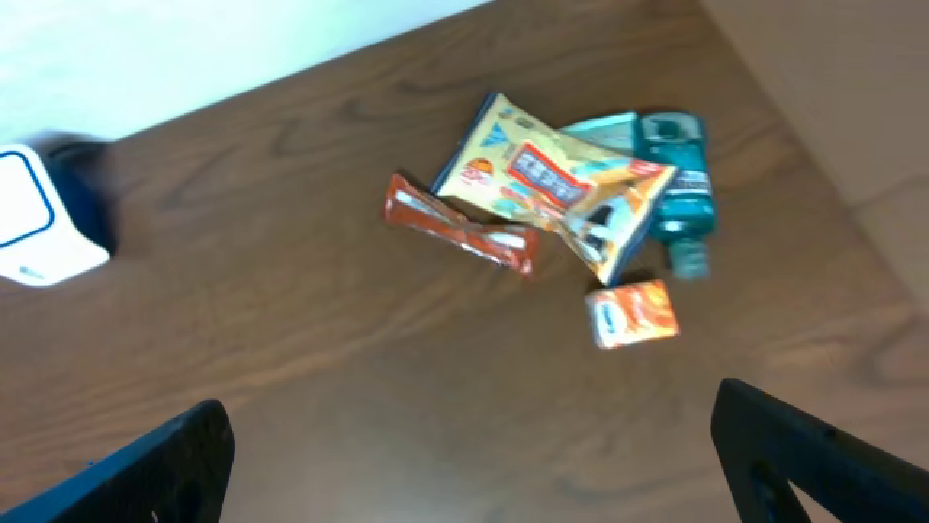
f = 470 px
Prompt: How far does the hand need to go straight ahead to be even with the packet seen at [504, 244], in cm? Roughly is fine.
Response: Approx. 35 centimetres.

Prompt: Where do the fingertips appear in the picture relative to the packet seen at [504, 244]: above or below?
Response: Below.

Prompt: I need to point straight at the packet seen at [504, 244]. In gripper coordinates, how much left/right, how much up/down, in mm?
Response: Right 40 millimetres / down 105 millimetres.

